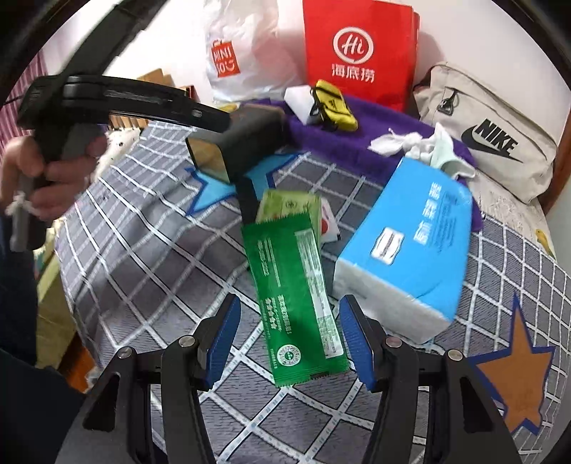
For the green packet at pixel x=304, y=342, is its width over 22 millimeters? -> yep
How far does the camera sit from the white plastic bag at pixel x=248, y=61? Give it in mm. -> 350 millimeters
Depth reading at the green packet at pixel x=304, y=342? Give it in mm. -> 146 millimeters
